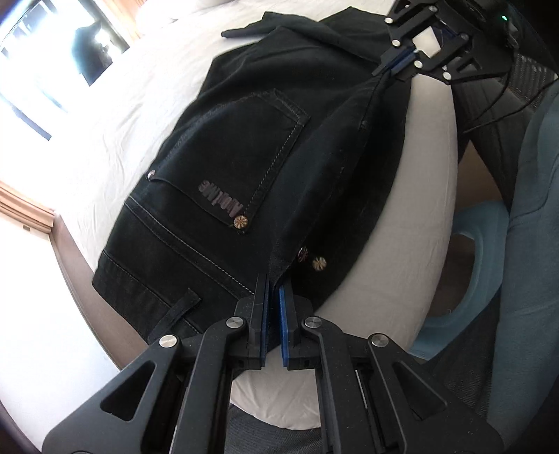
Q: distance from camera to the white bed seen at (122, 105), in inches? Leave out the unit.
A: 14.6
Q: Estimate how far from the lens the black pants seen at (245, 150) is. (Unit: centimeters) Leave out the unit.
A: 17.1
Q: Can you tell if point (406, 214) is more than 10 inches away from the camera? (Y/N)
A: N.
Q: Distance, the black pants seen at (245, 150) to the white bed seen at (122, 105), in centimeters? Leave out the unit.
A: 47.4
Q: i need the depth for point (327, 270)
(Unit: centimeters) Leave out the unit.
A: 14.8
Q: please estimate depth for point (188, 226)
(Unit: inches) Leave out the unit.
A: 6.3
